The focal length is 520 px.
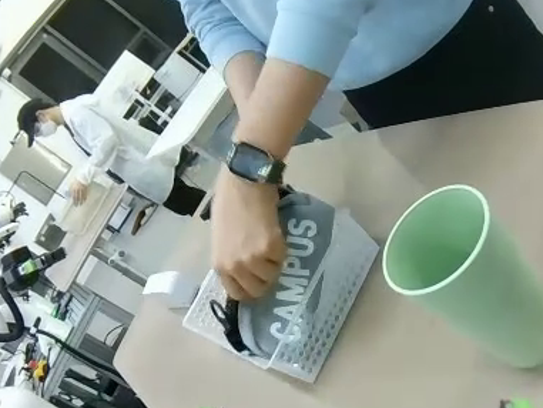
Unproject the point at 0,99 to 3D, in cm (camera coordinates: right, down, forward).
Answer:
(-300.2, -119.9, 513.1)

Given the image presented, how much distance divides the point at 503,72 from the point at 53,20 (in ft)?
18.84

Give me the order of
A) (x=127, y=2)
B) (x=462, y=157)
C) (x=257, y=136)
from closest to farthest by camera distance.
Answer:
(x=257, y=136)
(x=462, y=157)
(x=127, y=2)

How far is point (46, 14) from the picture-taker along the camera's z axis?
17.204ft

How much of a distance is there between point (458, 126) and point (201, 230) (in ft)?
2.24

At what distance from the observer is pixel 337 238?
58.7 cm

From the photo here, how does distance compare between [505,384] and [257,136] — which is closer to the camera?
[505,384]

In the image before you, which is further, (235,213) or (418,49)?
(418,49)

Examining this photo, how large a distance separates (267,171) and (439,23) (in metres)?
0.34

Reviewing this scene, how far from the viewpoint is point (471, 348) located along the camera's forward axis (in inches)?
17.15

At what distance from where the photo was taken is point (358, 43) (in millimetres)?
710

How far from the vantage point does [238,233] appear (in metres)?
0.55

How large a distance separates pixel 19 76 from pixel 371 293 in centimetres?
568.3

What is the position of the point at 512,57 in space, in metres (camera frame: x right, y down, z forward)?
(0.347, -0.224, 0.687)

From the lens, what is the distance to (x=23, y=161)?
5.42 m

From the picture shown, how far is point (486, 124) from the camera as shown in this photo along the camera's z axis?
0.60m

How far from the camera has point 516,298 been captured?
1.038ft

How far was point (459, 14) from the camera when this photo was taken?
0.65 meters

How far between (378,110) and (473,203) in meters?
0.53

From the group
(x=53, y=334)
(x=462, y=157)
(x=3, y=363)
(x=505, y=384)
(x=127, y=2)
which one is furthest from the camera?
(x=127, y=2)

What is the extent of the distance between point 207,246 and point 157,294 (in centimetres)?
14.9

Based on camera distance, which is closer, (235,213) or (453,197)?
(453,197)

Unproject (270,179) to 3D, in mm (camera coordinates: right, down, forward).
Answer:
(-2, -26, 541)
